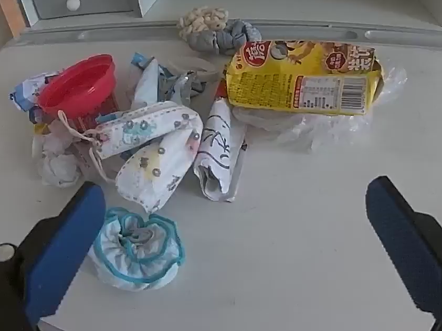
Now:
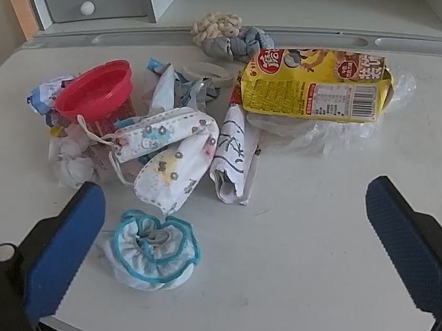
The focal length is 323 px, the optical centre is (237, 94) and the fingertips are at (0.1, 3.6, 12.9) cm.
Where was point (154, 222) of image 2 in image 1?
[137, 221]
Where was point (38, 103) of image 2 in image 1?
[21, 99]
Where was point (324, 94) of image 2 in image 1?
[311, 87]
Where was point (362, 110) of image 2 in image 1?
[351, 102]
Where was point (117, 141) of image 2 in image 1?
[98, 137]
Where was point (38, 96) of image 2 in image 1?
[21, 92]
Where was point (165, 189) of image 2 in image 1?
[148, 186]
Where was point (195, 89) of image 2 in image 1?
[179, 83]
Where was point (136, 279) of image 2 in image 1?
[119, 279]
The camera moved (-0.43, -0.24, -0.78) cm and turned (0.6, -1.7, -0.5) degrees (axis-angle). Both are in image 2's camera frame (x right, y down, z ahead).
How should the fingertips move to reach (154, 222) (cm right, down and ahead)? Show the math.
Match in image 1: (137, 221)
Lens distortion: too large to triangulate
Depth ≈ 21.1 cm
Right of the camera ≈ -5.9 cm
Down from the camera ≈ 9.1 cm
From the fingertips = (right, down, depth) - fingertips = (-5.9, 9.1, 21.1) - (0.1, 3.6, 12.9) = (-6.0, 5.5, 8.2) cm
Would closing now pinch that exact spot? no
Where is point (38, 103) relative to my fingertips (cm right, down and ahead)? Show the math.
Match in image 1: (21, 99)
Lens distortion: too large to triangulate
Depth ≈ 28.3 cm
Right of the camera ≈ -20.4 cm
Down from the camera ≈ 0.9 cm
From the fingertips = (right, down, depth) - fingertips = (-20.4, 0.9, 28.3) - (0.1, 3.6, 12.9) = (-20.5, -2.7, 15.4) cm
Would closing now pinch that exact spot? no
